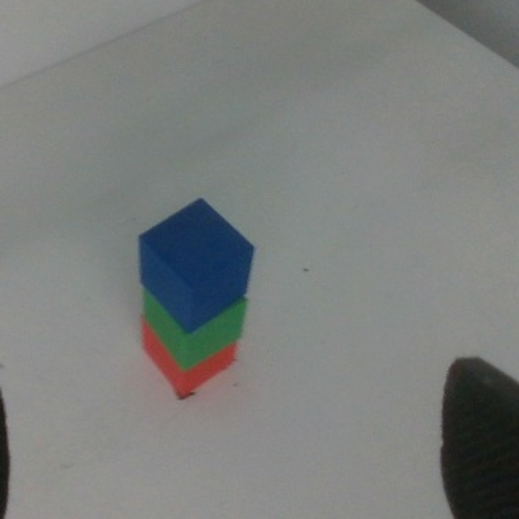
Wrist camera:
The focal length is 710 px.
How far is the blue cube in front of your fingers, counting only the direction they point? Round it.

about 0.29 metres

